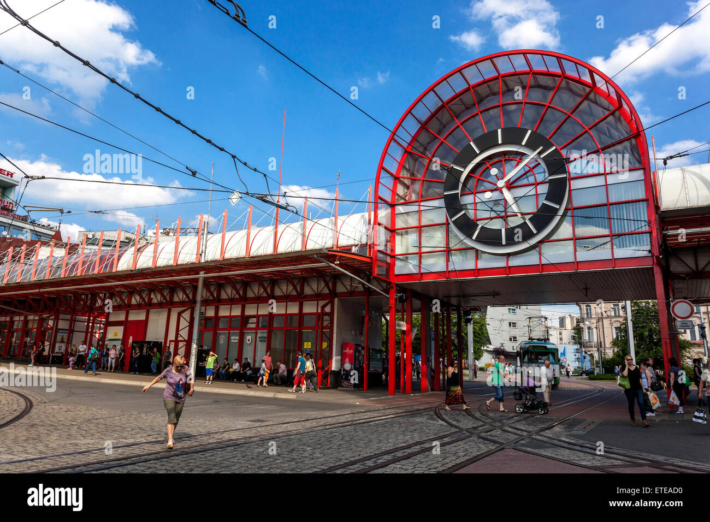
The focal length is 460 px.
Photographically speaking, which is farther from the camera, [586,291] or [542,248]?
[586,291]

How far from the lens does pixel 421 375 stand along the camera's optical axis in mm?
26219

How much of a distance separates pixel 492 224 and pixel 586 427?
11317mm

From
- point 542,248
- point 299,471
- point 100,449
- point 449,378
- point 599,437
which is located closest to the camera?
point 299,471

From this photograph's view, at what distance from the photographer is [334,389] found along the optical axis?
25.9 meters

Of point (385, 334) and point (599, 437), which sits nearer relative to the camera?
point (599, 437)

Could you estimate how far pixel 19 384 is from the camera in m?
20.6

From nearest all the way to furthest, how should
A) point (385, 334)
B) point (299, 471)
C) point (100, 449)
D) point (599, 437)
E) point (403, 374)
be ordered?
1. point (299, 471)
2. point (100, 449)
3. point (599, 437)
4. point (403, 374)
5. point (385, 334)

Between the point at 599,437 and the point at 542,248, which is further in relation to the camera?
the point at 542,248

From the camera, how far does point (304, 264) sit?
939 inches

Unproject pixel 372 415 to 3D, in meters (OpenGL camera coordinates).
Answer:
(0.54, -4.83, -14.54)

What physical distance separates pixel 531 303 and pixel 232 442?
25327 mm

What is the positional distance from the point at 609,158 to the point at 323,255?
534 inches

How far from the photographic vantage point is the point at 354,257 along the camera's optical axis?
22.8 metres

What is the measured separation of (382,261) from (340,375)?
7537 millimetres

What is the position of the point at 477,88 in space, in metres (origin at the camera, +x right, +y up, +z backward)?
(6.24, 8.81, -23.73)

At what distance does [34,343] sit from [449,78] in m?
37.6

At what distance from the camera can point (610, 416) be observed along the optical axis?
15195 millimetres

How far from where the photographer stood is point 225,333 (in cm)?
3153

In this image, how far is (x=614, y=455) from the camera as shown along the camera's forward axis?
8531 mm

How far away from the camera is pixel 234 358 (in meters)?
30.8

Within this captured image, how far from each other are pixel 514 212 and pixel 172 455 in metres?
18.4

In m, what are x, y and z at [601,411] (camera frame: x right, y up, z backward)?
(8.96, -5.50, -16.91)
